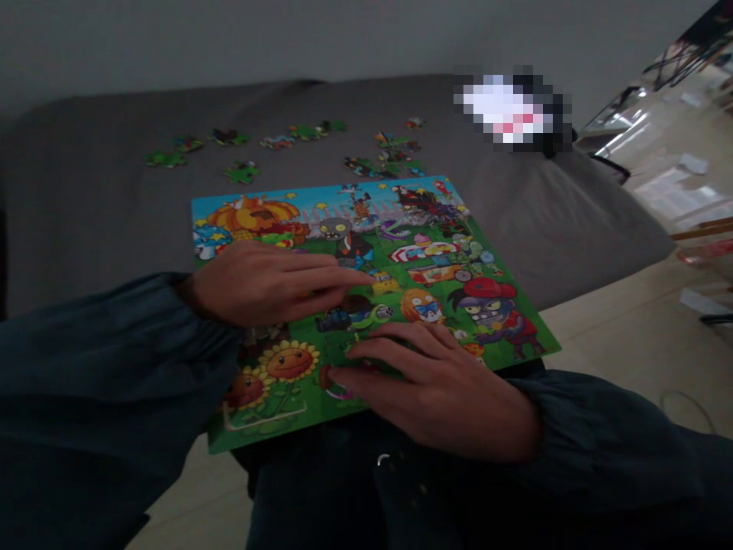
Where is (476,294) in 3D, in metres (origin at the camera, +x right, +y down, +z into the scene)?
(0.112, 0.026, 0.238)

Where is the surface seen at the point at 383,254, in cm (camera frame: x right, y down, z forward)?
(1.8, -2.9, 25.8)

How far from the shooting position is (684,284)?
1220mm

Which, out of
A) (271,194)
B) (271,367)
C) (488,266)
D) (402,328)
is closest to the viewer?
(402,328)

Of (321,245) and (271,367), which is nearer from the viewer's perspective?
(271,367)

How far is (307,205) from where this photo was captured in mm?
281

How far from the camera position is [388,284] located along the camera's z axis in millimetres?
239

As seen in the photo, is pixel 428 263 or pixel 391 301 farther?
pixel 428 263

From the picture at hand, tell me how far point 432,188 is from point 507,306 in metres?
0.211

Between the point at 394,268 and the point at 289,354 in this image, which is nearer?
the point at 289,354

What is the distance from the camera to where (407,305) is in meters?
0.230

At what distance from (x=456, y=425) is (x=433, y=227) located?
23.7 cm

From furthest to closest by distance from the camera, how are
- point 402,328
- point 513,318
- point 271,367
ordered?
1. point 513,318
2. point 271,367
3. point 402,328

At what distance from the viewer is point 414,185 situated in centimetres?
30.6

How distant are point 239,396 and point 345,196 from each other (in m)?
0.274

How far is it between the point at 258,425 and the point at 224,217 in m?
0.250

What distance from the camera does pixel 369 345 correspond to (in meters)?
0.171

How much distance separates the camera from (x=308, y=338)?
215 millimetres

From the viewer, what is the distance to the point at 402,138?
340 millimetres

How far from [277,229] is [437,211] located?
0.184 metres

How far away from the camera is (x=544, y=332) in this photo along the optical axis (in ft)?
0.721

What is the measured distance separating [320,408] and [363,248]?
189 millimetres

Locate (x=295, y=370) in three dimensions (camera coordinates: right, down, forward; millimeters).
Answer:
(-57, 102, 202)
